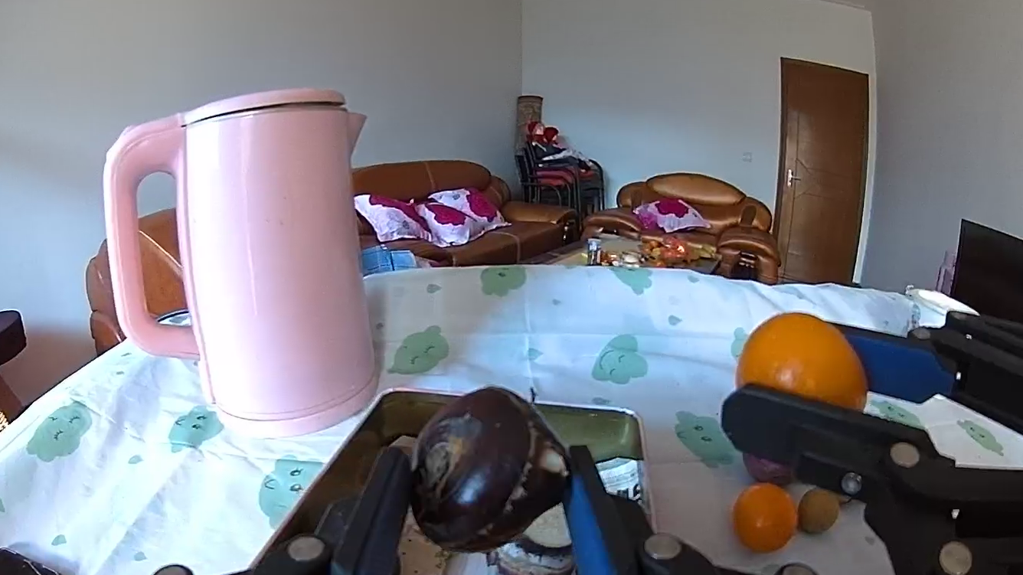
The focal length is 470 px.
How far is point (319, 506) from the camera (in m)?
0.195
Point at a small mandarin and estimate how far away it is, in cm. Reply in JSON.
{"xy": [764, 514], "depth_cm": 19.1}
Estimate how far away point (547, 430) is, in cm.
11.1
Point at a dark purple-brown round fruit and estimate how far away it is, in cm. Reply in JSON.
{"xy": [487, 468], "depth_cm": 10.2}
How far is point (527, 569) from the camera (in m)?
0.180
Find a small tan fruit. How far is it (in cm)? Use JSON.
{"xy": [820, 511], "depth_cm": 19.7}
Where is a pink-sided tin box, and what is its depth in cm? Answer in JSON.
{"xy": [621, 430], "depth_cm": 25.0}
